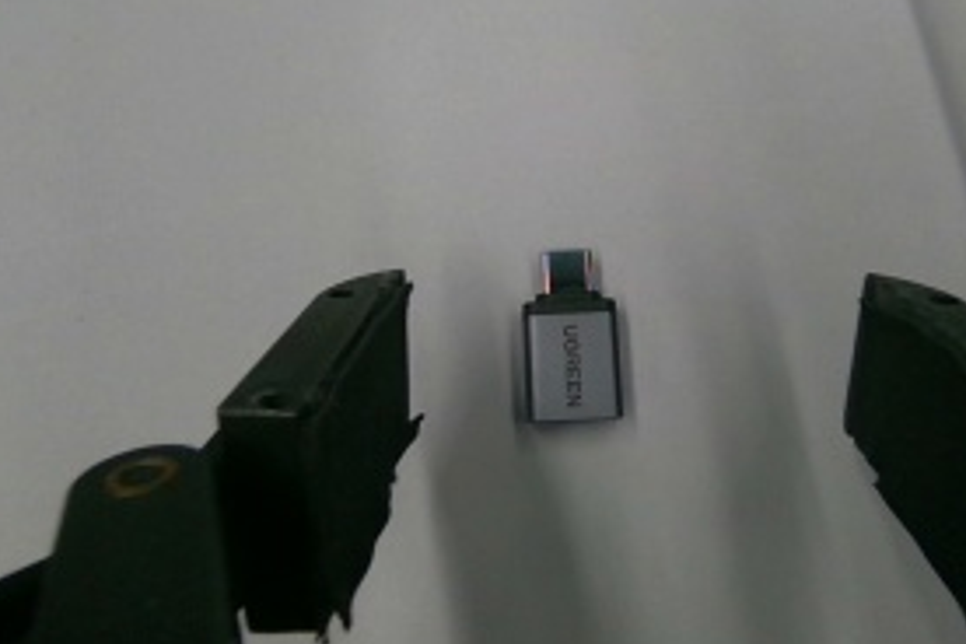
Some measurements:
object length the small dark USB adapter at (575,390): 1.0 inches
